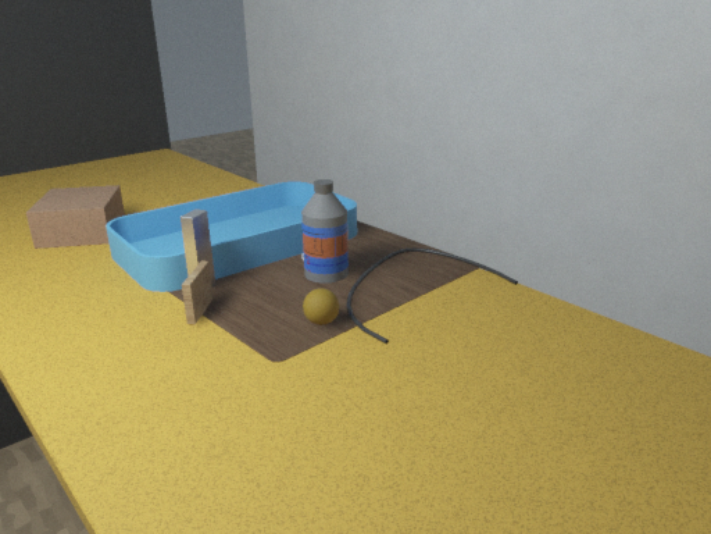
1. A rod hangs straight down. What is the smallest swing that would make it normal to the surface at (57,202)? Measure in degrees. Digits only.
0
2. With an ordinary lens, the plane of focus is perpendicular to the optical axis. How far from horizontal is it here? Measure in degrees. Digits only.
66
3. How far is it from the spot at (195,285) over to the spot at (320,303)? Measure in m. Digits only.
0.174
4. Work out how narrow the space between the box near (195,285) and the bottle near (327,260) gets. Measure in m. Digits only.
0.149
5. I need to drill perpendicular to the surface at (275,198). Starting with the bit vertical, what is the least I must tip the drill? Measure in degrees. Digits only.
90
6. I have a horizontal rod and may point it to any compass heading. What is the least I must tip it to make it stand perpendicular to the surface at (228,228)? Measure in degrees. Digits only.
90
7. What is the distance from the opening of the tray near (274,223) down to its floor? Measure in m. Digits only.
0.050
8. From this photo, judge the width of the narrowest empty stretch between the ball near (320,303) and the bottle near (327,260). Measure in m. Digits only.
0.100
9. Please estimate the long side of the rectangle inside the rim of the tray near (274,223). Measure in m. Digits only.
0.398
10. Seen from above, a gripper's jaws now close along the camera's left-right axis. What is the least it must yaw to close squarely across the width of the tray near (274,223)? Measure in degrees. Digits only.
52
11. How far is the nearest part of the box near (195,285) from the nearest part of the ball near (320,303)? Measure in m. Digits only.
0.146
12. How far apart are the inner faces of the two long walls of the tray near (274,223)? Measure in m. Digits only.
0.218
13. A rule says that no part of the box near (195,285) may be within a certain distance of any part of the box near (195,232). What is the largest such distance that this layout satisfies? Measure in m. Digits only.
0.012
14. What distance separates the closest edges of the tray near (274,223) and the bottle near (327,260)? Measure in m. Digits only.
0.059
